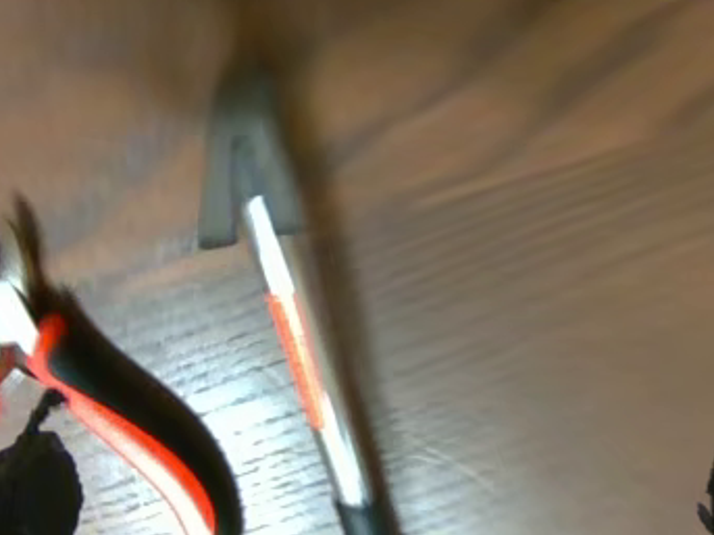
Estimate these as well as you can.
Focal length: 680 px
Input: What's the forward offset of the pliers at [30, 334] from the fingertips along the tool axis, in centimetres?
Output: 6.3
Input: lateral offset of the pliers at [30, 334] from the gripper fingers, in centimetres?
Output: left 8.5
